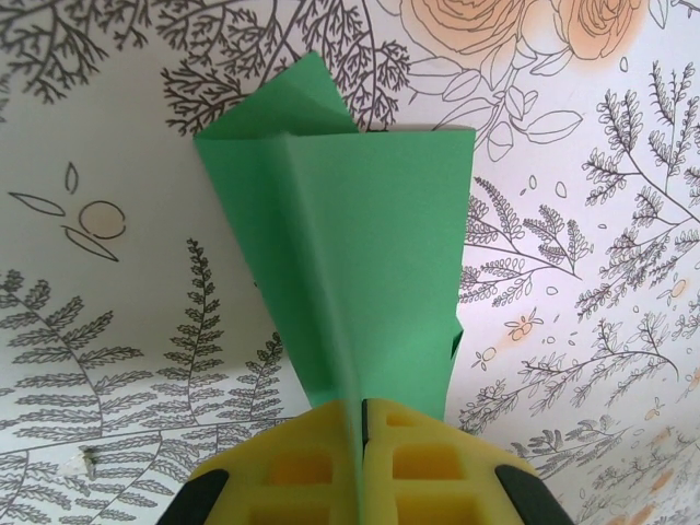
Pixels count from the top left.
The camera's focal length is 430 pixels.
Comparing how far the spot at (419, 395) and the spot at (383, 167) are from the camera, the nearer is the spot at (383, 167).
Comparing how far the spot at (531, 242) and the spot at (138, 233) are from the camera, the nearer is the spot at (138, 233).
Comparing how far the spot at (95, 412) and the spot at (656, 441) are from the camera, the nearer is the spot at (95, 412).
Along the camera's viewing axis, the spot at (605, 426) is 21 cm out.
